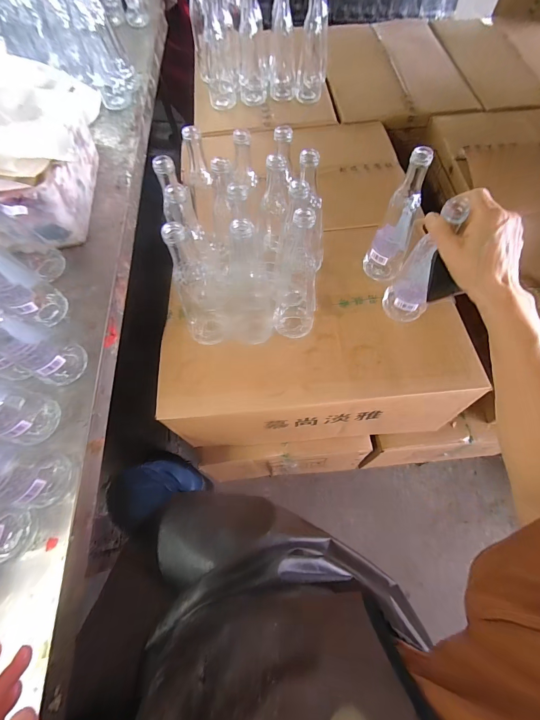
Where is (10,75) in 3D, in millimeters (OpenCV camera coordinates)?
(-472, -517, 576)

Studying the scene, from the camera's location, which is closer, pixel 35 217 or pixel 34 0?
pixel 35 217

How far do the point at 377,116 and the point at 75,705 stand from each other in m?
1.338

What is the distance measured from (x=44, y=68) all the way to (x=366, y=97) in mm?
785

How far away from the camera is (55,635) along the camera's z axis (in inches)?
13.64

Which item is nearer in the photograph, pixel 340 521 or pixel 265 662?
pixel 265 662

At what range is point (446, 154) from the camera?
78.9 cm

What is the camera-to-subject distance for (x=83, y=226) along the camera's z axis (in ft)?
1.933

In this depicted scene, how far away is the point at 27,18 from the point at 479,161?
107.6cm

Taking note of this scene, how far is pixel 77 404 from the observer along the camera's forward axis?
0.455 m

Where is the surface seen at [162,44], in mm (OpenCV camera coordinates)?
(-339, -1000, 1005)

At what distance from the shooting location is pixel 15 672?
245 millimetres

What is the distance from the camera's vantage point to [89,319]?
51.6cm

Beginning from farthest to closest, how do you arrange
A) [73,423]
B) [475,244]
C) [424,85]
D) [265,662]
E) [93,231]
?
[424,85], [93,231], [73,423], [475,244], [265,662]

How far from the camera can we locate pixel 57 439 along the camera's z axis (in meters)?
0.434

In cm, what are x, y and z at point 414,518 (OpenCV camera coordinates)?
(43.8, 48.0, 96.4)

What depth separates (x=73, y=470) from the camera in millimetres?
409

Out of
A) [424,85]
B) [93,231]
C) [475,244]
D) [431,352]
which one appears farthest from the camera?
[424,85]

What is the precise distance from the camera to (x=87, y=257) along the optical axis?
590 millimetres

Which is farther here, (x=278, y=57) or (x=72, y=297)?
(x=278, y=57)

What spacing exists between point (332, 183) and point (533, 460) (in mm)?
683

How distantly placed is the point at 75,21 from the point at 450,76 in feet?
3.170

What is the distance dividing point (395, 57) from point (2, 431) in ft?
4.372
